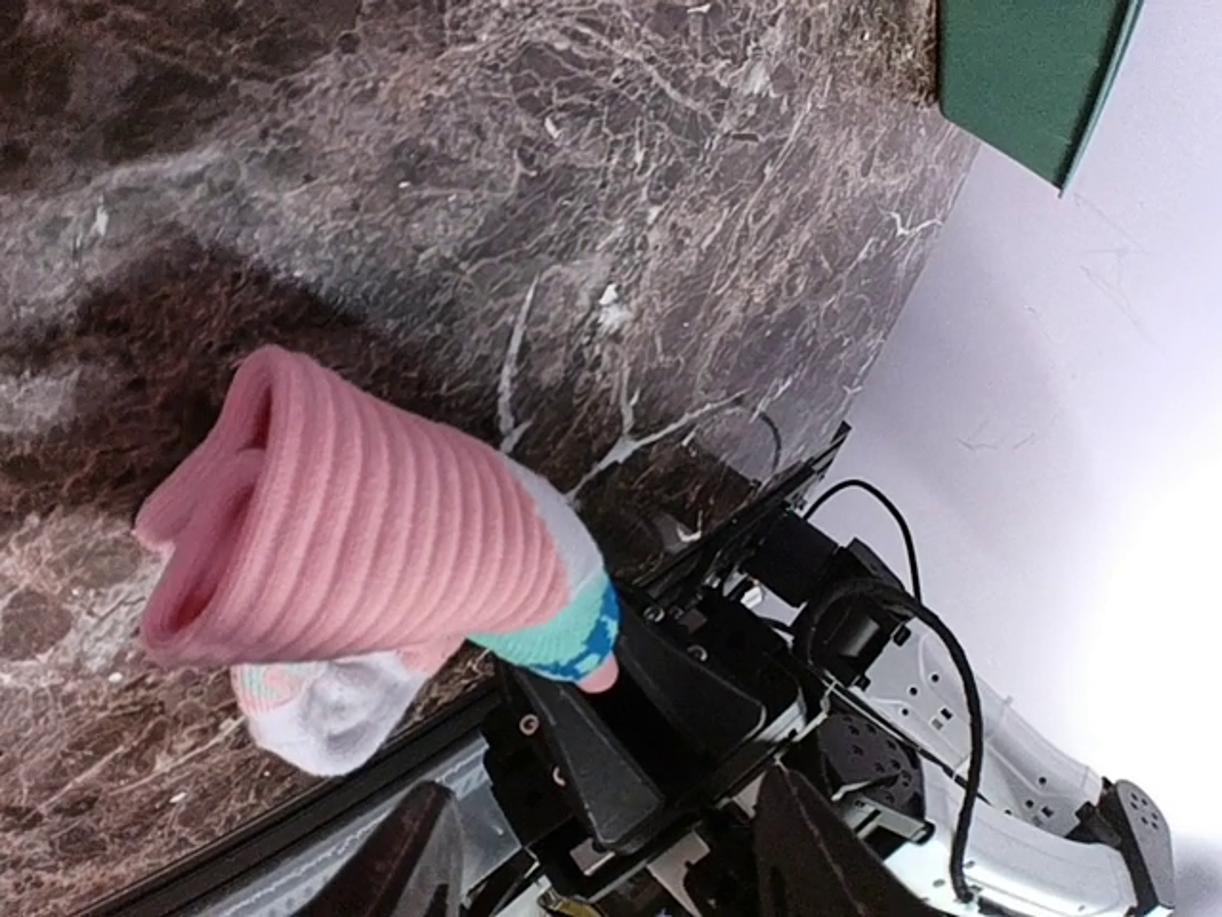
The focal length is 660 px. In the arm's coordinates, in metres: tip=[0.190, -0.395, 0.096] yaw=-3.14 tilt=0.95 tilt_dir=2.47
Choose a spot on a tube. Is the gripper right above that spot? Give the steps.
Tube: pixel (365, 518)
Where the gripper would land: (296, 495)
Gap right in the picture ≈ 0.002 m
Gap up in the picture ≈ 0.035 m, after correcting for the viewing angle (in raw pixels, the point is below the landing spot)
Picture right, in the arm's axes = (cos(yaw), sin(yaw)) = (cos(-3.14), sin(-3.14)) = (-1.000, -0.002)
Picture up, in the arm's axes = (-sin(yaw), cos(yaw)) = (0.002, -1.000)
Move = gap right × picture right + gap up × picture up = 0.002 × (-1.000, -0.002) + 0.035 × (0.002, -1.000) = (-0.002, -0.035) m
Goal = tip + move = (0.190, -0.395) + (-0.002, -0.035) = (0.188, -0.430) m
Distance to move = √((-0.002)² + (-0.035)²) = 0.035 m
Lined up (within 0.02 m)? 0.035 ≥ 0.02, so no
